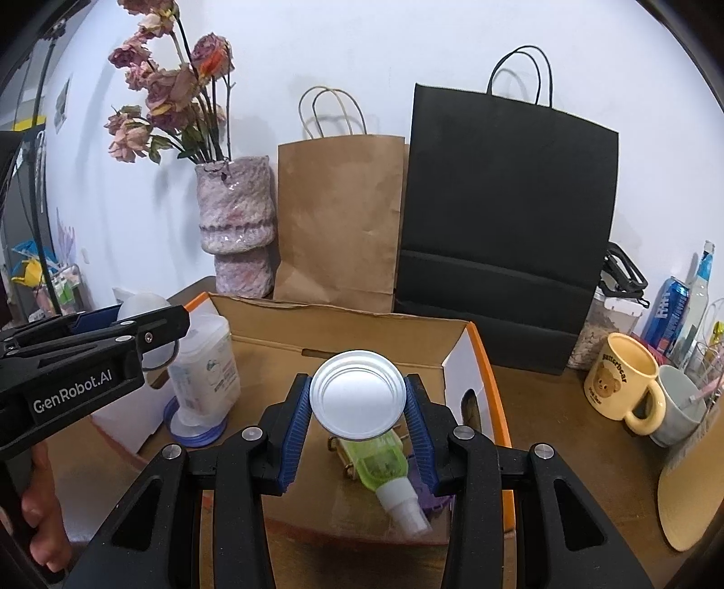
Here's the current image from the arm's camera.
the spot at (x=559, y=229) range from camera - 23 cm
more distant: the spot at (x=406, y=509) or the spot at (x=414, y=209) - The spot at (x=414, y=209)
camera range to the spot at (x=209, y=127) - 30 cm
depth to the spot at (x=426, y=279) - 31 cm
